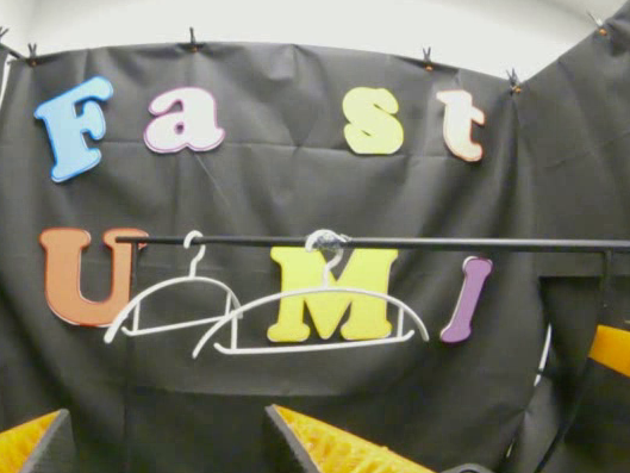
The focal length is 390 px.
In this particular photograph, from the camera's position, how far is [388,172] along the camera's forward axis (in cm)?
103.8

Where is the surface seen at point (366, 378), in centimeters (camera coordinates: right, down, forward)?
(15.9, 40.7, 93.7)

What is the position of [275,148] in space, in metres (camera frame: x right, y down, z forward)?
(-0.095, -0.267, 0.998)

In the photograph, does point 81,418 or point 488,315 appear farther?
point 488,315

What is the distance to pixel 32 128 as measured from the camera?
2.694ft

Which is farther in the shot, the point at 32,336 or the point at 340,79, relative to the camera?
the point at 340,79

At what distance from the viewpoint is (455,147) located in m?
1.053

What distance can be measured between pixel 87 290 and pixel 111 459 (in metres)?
0.580

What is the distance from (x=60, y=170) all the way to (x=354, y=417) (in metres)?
1.105

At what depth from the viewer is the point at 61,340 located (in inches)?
31.12

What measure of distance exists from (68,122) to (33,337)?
2.298ft

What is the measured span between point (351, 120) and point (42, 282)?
0.995 m

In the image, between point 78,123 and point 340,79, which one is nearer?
point 78,123

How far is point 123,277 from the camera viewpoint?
85.8cm

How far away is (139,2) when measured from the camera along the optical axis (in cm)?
134.2

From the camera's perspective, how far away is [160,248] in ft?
2.911

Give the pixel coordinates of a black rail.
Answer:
[388, 242]

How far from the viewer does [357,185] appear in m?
1.015
